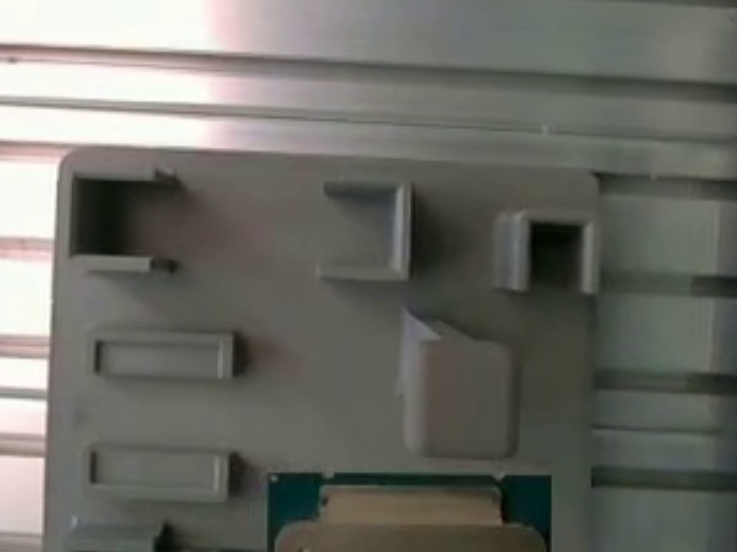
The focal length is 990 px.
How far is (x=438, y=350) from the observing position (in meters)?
0.26

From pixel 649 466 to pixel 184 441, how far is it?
7.43 inches

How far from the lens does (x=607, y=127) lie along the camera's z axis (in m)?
0.40

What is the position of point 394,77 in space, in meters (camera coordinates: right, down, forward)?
(0.011, -0.082, 0.402)

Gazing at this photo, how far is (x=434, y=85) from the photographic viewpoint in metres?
0.40

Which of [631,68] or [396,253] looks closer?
[396,253]

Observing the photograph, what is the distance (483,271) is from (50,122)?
18.7cm

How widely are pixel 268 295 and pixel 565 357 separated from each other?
4.79 inches

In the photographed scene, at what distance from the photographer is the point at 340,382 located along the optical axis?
15.58 inches

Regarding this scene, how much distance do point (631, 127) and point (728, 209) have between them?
52 mm

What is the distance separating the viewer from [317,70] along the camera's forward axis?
1.315 feet

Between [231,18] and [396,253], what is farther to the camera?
[231,18]

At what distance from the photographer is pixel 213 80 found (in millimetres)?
399

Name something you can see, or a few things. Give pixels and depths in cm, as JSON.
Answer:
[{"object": "grey fixture plate", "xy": [305, 345], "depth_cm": 39.5}]

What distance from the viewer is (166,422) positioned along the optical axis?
39.3cm

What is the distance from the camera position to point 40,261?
0.40 meters

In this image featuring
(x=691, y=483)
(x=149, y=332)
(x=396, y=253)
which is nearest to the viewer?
(x=396, y=253)

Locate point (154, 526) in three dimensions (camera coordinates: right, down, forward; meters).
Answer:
(-0.085, 0.099, 0.392)
